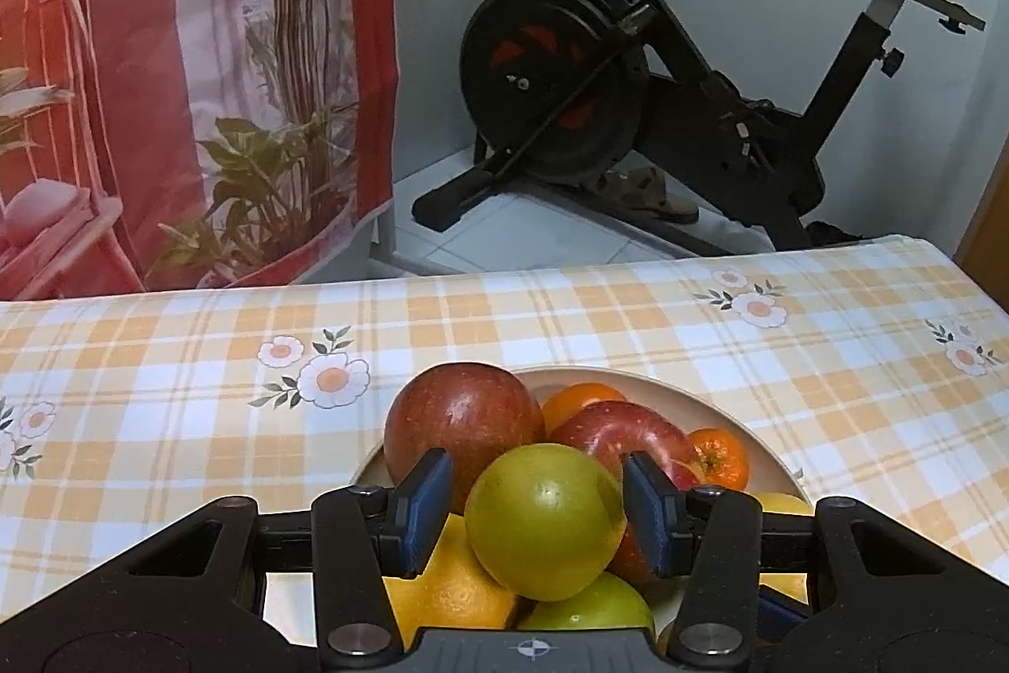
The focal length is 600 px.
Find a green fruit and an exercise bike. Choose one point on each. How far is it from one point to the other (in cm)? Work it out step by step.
Green fruit: at (544, 507), depth ~ 15.3 cm
Exercise bike: at (562, 93), depth ~ 118.5 cm
Gap across the image ~ 53.3 cm
Depth gap = 118.5 - 15.3 = 103.2 cm
Total distance = sqrt(gap across the image**2 + depth gap**2) = sqrt(53.3**2 + 103.2**2) = 116.2 cm
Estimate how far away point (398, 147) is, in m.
1.390
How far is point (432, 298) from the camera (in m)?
0.357
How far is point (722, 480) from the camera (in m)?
0.231
